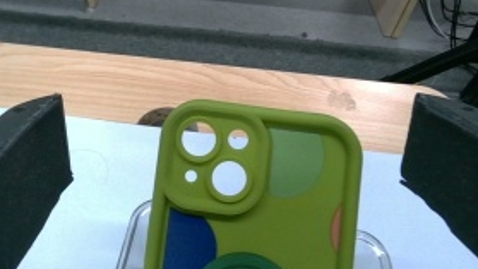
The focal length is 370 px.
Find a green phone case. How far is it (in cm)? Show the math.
Position in the image: (252, 211)
Opposite edges: (155, 193), (356, 211)
Apparent size = √((356 - 155)² + (211 - 193)²) = 202 px
Physical size ≈ 7.5 cm
Distance = focal length · physical size / apparent size = 370 · 7.5 / 202 = 13.7 cm
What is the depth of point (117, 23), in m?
1.443
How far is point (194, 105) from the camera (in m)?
0.146
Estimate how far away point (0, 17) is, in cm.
143.6
